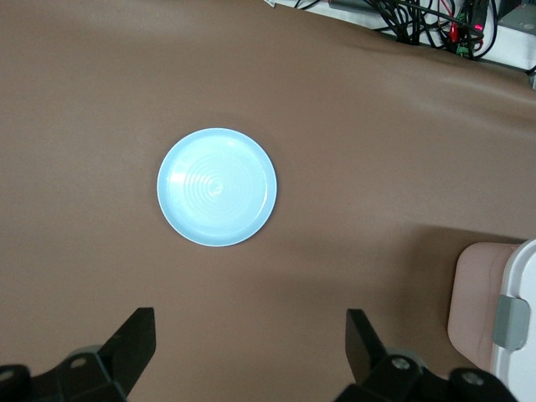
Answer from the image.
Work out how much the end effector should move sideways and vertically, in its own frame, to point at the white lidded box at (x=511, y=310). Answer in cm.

Go 31.5 centimetres to the right and 9.3 centimetres down.

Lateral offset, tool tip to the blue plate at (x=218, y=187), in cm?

7.4 centimetres to the left, approximately.

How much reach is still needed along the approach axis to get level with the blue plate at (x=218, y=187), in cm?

That'd be 36.1 centimetres.

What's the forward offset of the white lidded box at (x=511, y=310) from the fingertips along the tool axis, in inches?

Around 9.3 inches forward.

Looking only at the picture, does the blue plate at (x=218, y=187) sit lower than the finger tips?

No.

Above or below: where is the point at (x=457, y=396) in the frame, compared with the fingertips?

In the frame, the point at (x=457, y=396) is below the fingertips.

